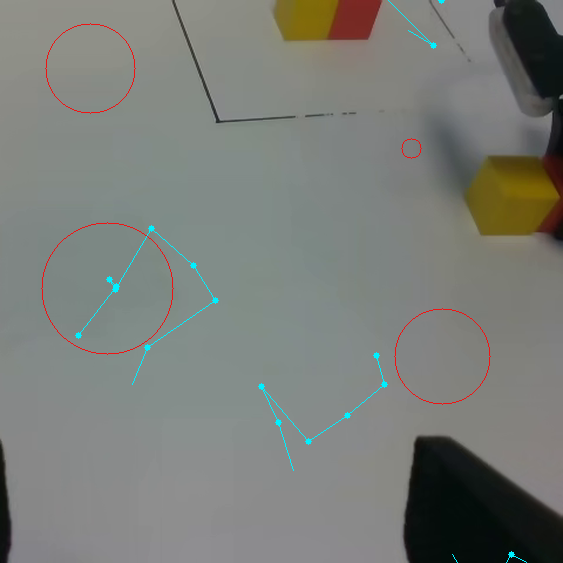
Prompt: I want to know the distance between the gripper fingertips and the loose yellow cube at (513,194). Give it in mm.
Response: 388 mm.

